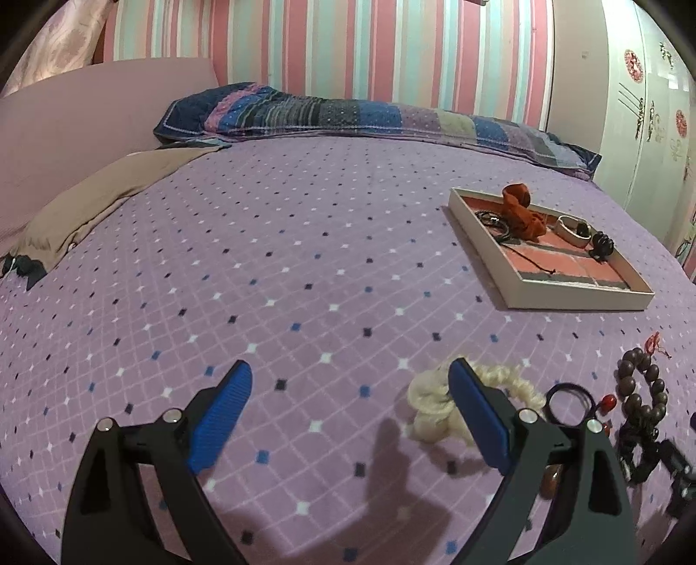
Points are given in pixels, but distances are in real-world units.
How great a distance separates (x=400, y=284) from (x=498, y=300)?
0.10 meters

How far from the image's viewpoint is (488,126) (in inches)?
35.16

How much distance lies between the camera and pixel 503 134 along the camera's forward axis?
0.89 meters

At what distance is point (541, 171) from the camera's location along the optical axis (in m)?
0.82

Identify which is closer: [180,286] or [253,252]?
[180,286]

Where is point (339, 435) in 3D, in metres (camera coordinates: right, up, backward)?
(-0.005, -0.086, -0.136)

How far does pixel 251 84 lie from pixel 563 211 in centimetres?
163.8

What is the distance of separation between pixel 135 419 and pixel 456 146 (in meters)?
1.16

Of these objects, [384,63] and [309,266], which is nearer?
[309,266]

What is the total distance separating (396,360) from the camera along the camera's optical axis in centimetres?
17.9

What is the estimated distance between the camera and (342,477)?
11.6cm

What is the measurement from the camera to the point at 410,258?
282 mm

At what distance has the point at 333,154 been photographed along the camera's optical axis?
65.5cm

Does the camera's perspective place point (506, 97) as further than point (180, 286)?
Yes

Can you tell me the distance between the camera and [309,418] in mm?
143

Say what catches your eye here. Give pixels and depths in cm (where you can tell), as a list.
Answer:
- cream scrunchie [430,399]: 14.2 cm
- beige cloth [87,208]

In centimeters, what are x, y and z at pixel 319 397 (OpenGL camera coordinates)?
(-1.8, -6.9, -15.5)

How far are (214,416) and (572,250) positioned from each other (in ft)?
1.66
